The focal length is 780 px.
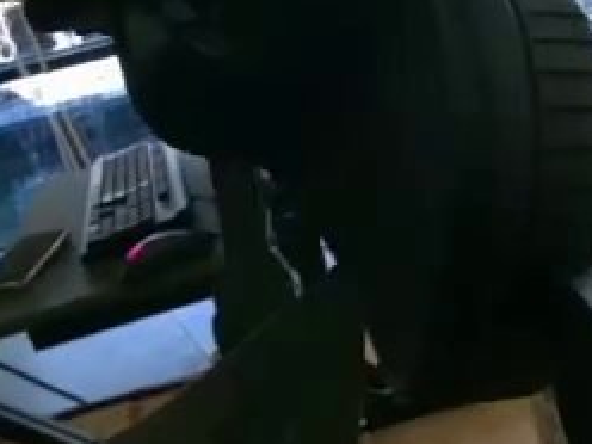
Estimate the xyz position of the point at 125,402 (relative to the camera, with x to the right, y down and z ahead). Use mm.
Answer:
(-176, 188, 860)

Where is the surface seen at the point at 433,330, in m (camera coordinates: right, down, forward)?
(0.020, 0.016, 0.113)

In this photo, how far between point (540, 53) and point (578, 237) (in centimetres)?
2.7

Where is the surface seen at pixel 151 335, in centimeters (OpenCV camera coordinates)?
(-17.8, 14.1, 101.9)

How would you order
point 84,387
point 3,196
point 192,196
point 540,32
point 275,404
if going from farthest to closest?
point 3,196 → point 192,196 → point 84,387 → point 540,32 → point 275,404

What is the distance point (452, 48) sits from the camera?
0.359 feet

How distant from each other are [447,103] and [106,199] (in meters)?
1.190

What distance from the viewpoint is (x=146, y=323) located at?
41.30 inches

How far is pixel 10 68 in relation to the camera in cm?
363.7

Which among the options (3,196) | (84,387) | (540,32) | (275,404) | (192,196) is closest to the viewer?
(275,404)

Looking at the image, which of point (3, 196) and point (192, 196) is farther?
point (3, 196)

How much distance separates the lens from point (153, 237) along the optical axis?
3.426 feet

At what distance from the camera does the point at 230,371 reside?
0.074 metres

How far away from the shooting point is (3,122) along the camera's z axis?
3694mm

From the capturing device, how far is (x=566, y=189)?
103 mm

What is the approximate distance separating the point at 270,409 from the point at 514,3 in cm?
7.3

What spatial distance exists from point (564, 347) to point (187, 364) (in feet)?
2.829

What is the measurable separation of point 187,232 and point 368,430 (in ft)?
1.364

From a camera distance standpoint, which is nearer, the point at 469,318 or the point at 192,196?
the point at 469,318

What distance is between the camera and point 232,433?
63mm

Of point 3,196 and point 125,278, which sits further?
point 3,196

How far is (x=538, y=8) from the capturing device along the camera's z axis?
0.109 m
